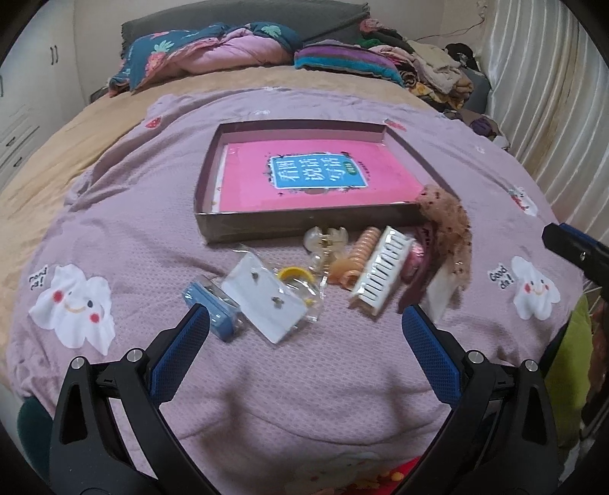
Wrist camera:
Question: Need the farther of the white comb clip at pixel x=383, y=274 and the shallow brown tray at pixel x=301, y=223 from the camera.
Answer: The shallow brown tray

Question: The mauve quilt at pixel x=126, y=236: how much farther than the small blue box at pixel x=219, y=310? Give it in centimeters.
Answer: 5.0 centimeters

Question: Find the real distance, not the image one, between the point at x=185, y=330 and the mauve quilt at pixel x=126, y=236. Give it in centimeters.
Answer: 19.7 centimeters

Question: How much more remote from the camera is the pink book at pixel x=316, y=177 than the point at x=346, y=239? Give it in centimeters.
Answer: 7.7 centimeters

Question: The point at x=417, y=172 and the small blue box at pixel x=219, y=310: distance? Give it in centimeters.
Answer: 33.0 centimeters

